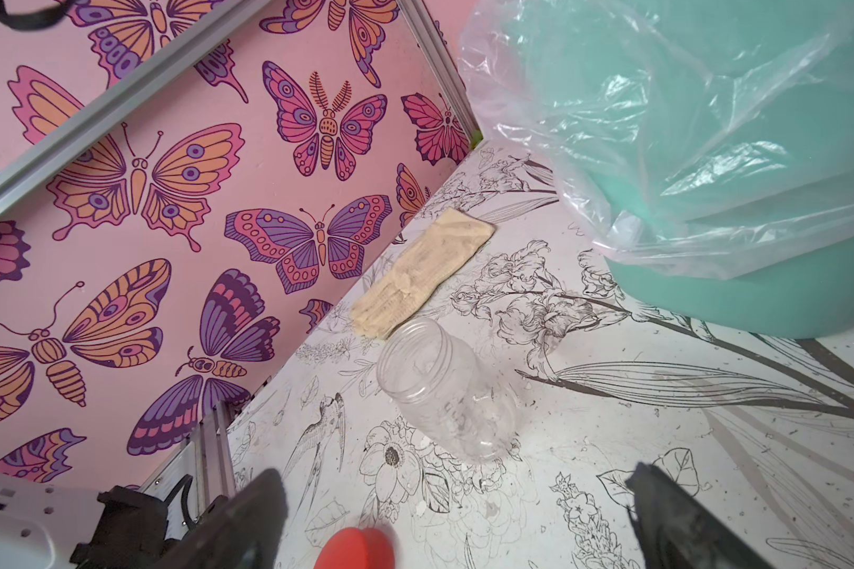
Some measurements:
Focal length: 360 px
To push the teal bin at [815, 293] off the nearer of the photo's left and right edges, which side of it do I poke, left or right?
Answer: left
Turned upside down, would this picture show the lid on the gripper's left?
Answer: no
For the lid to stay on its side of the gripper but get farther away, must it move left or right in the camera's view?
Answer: left
